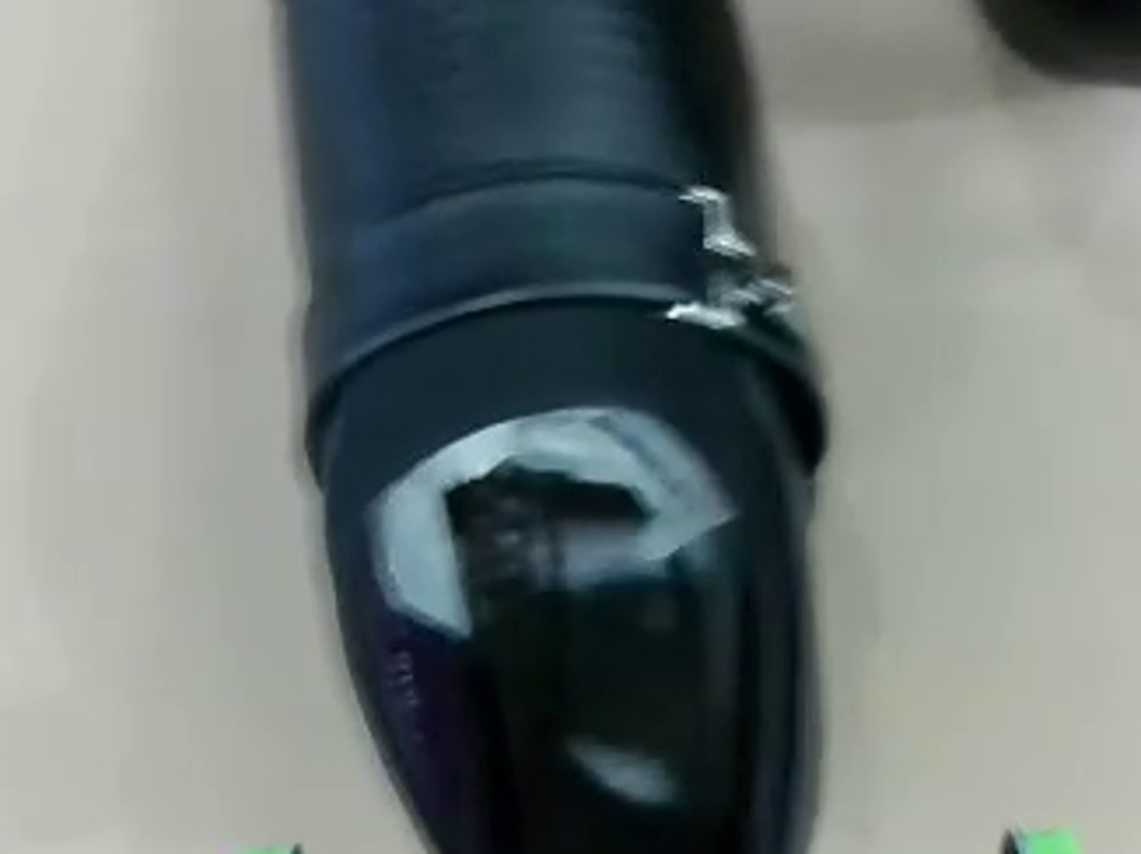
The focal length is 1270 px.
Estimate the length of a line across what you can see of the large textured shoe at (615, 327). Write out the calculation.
Actual size ≈ 7.2 cm
Edges: (309, 349), (791, 315)
Size in the image = √((791 - 309)² + (349 - 315)²) = 483 px
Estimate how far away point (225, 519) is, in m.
0.269
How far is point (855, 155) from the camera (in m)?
0.253
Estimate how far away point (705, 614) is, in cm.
17.8
